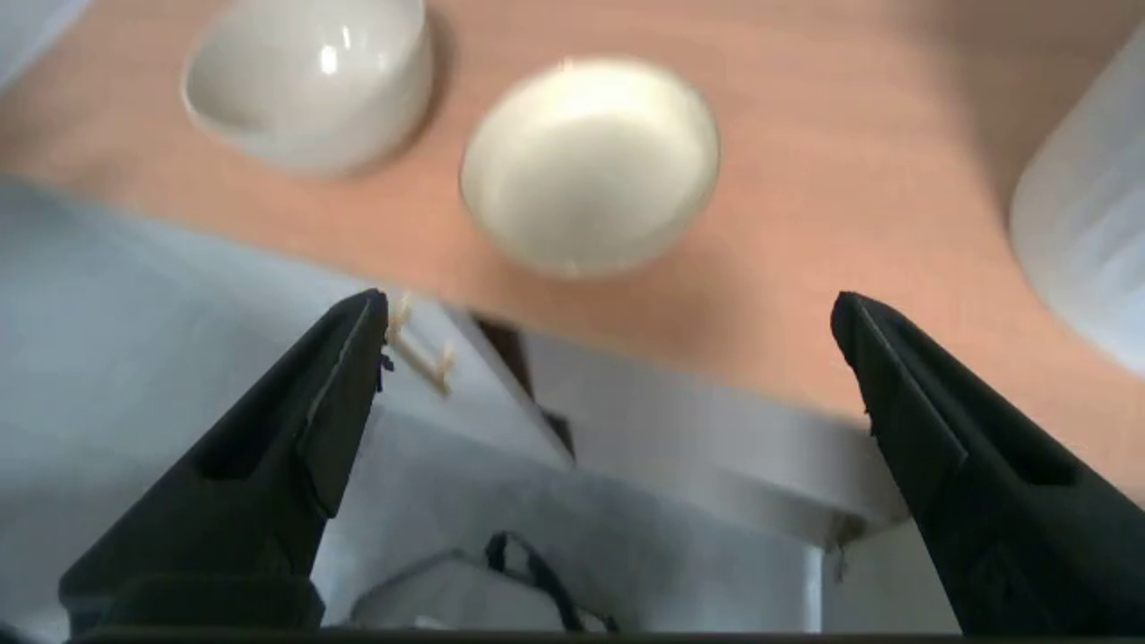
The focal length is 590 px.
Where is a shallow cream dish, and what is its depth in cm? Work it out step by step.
Position in the image: (591, 161)
Opposite edges: (504, 252), (679, 78)
Span in the image = √((679 − 504)² + (252 − 78)²) = 247 px
Actual span ≈ 14.2 cm
Distance from the camera = focal length × actual span ÷ span in the image = 590 × 14.2 ÷ 247 = 33.9 cm
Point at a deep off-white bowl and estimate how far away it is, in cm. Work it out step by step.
Position in the image: (308, 76)
Opposite edges: (185, 88), (430, 88)
Span in the image = 430 − 185 = 245 px
Actual span ≈ 14.2 cm
Distance from the camera = focal length × actual span ÷ span in the image = 590 × 14.2 ÷ 245 = 34.2 cm
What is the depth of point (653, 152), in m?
0.33
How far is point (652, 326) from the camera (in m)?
0.29
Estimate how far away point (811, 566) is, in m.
0.85
